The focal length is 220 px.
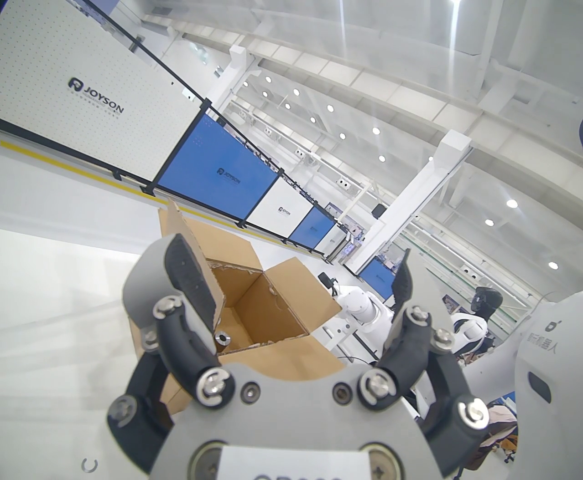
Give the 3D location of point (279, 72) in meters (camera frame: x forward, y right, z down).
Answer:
(8.805, -0.498, -6.960)

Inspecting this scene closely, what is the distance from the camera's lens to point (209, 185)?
9.445 ft

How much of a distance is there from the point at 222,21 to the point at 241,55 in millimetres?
1782

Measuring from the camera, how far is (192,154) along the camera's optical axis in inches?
97.67

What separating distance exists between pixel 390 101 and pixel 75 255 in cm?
943.9

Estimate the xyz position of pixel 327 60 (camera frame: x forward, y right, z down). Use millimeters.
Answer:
(8048, 1349, -6872)

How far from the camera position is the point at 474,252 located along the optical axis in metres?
8.560

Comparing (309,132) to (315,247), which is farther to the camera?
(309,132)

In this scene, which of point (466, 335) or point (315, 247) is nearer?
point (466, 335)

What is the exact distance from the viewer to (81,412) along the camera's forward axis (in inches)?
10.83

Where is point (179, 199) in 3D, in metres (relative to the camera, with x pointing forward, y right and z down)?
(2.807, -1.439, -0.527)

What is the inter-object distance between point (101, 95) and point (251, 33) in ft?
30.095

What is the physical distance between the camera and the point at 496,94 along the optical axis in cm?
595.6

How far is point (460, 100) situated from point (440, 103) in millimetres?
607

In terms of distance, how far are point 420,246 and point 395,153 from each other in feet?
13.526

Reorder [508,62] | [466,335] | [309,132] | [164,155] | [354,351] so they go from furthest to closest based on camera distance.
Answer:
[309,132]
[508,62]
[354,351]
[164,155]
[466,335]

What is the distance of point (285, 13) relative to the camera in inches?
279.24

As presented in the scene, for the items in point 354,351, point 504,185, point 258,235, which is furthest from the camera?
point 504,185

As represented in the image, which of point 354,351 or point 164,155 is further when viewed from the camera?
point 354,351

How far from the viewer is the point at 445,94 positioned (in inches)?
265.76

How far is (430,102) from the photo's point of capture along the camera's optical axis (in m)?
7.069

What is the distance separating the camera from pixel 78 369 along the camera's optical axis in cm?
31.2

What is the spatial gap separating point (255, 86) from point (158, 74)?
29.672ft
